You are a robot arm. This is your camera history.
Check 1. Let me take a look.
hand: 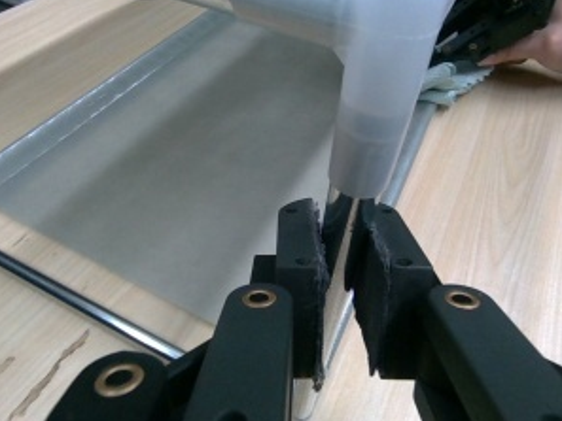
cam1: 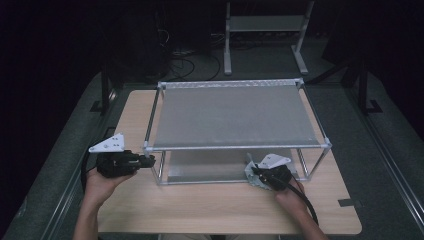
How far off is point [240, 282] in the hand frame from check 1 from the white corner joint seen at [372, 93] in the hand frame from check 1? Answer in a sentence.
A straight line from the white corner joint seen at [372, 93] in the hand frame from check 1 to point [240, 282] in the hand frame from check 1 would be 0.198 metres long.
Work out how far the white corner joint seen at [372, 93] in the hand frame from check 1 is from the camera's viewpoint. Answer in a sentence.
The estimated depth of the white corner joint seen at [372, 93] in the hand frame from check 1 from the camera is 0.069 metres.
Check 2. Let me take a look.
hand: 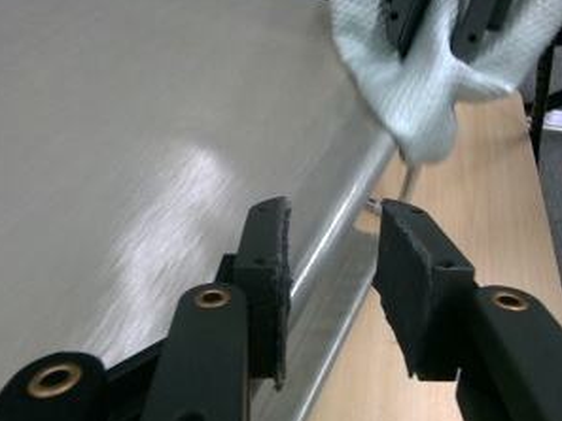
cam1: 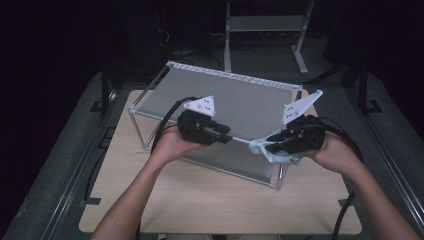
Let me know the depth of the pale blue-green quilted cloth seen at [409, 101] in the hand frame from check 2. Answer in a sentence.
From where the picture was taken, the pale blue-green quilted cloth seen at [409, 101] in the hand frame from check 2 is about 0.155 metres away.
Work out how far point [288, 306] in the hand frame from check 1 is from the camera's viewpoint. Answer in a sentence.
Point [288, 306] in the hand frame from check 1 sits 0.070 metres from the camera.
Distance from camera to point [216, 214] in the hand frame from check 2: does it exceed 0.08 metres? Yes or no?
yes
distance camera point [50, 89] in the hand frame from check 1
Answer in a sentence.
Point [50, 89] in the hand frame from check 1 appears at a camera distance of 0.366 metres.
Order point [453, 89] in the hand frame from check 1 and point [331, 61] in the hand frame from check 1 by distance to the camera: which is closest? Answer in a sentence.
In the depth comparison of point [453, 89] in the hand frame from check 1 and point [331, 61] in the hand frame from check 1, the closer one is point [453, 89] in the hand frame from check 1.
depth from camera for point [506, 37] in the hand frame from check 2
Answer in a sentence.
Looking through the camera, point [506, 37] in the hand frame from check 2 is about 0.147 metres away.
